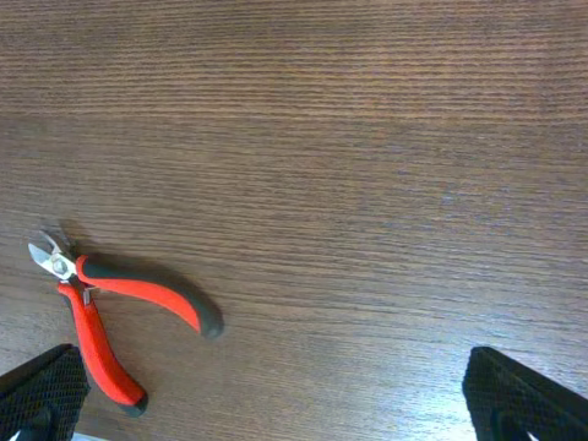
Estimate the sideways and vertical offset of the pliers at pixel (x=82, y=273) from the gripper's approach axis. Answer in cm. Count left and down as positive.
(9.7, 3.9)

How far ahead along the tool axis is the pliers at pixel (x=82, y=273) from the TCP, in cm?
10.1

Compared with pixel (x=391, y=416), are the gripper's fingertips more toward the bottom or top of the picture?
top

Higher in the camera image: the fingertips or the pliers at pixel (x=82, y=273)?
the pliers at pixel (x=82, y=273)

